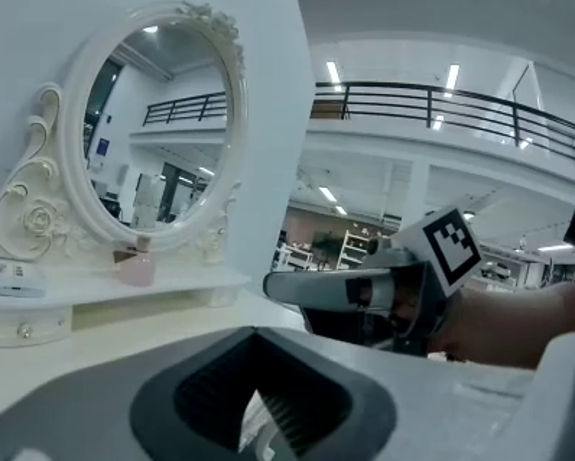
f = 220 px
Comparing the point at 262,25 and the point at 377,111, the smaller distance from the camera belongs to the point at 262,25.
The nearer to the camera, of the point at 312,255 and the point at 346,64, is the point at 346,64.
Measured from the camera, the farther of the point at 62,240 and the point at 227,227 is the point at 227,227.
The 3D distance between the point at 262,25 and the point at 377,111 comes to 121.2 inches.
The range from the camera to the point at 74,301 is 9.6 inches.
